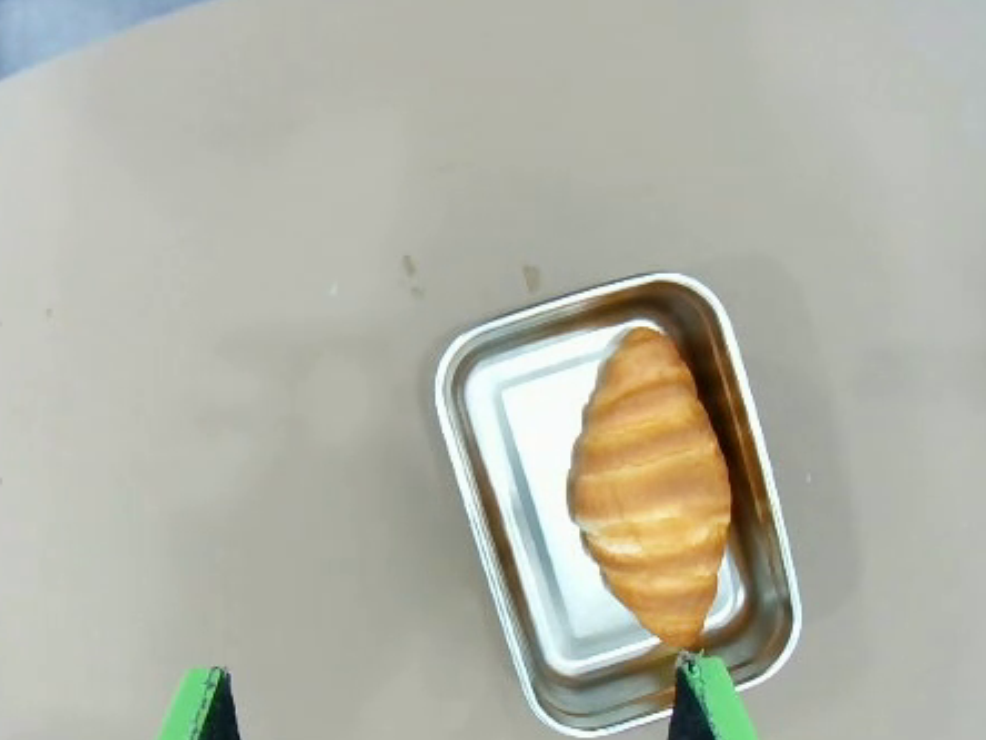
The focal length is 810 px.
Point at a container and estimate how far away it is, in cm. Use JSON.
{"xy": [514, 383], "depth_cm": 36.9}
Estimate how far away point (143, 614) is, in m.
0.40
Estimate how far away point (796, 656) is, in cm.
37.8
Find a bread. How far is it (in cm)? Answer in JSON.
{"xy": [647, 485], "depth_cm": 33.1}
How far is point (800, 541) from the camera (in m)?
0.37
